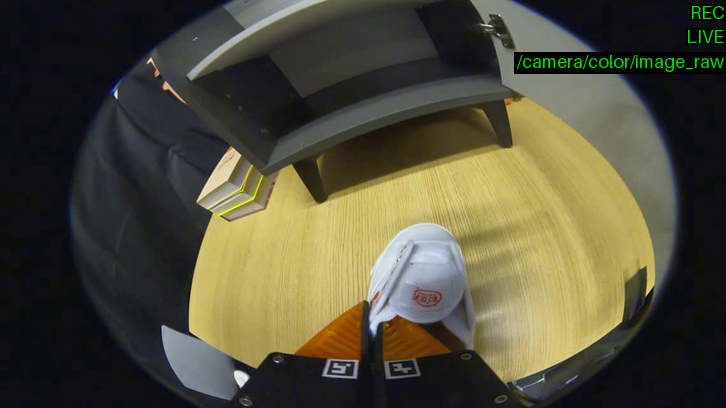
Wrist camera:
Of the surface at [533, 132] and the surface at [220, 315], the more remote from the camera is the surface at [220, 315].
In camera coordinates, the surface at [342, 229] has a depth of 10.8 inches.
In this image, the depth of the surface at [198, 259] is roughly 17.0 inches.
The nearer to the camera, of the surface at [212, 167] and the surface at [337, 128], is the surface at [337, 128].
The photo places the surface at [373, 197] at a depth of 11.2 inches.
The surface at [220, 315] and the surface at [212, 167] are 26.5 inches apart.
